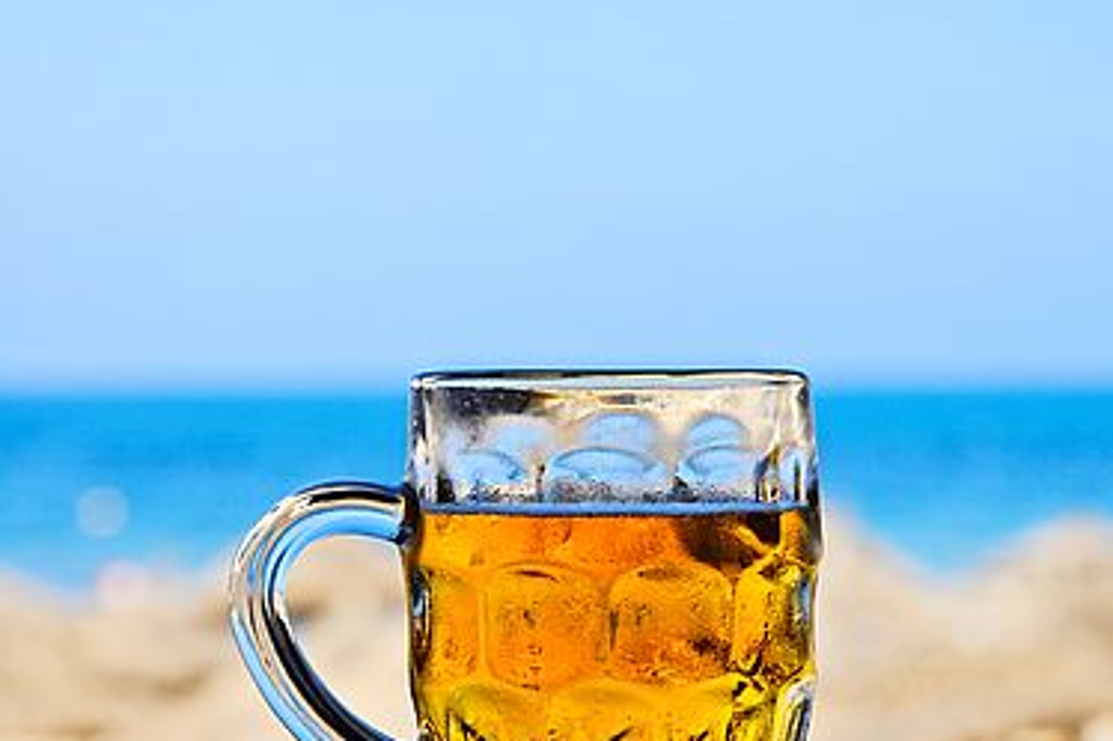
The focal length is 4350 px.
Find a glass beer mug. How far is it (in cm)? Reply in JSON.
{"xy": [578, 617], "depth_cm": 99.1}
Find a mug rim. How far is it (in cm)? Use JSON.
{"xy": [614, 376], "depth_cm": 101.2}
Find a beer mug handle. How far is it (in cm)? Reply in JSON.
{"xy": [293, 662], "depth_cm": 101.6}
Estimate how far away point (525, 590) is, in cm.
99.5
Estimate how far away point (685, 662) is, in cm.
99.6
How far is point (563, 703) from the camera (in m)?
0.993
